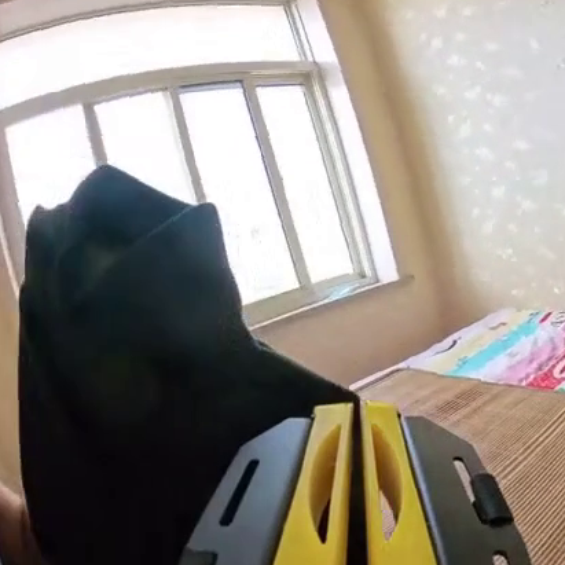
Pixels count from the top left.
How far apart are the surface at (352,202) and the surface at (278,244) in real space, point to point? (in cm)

Around 62.5 centimetres

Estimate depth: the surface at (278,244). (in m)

Around 2.482 metres

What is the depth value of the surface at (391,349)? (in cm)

Around 231.7 centimetres

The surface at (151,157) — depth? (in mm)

Around 2223 millimetres

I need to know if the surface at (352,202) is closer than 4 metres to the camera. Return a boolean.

True

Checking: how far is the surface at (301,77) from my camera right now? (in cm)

Around 270.5 centimetres

